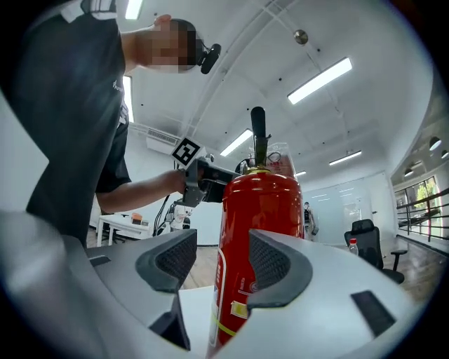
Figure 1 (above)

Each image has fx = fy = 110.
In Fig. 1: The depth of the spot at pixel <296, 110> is 229 centimetres.
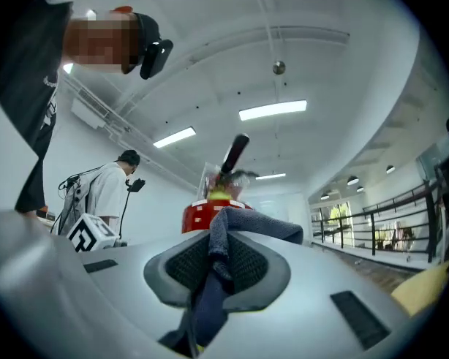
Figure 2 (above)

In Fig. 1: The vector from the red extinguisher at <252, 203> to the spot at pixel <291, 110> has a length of 348 centimetres.
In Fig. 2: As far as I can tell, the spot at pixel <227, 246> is 10 centimetres from the camera.
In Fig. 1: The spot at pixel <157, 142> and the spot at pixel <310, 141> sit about 531 centimetres from each other.
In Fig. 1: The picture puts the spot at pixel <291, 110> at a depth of 235 centimetres.
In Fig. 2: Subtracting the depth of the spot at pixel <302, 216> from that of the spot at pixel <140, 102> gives -248 centimetres.
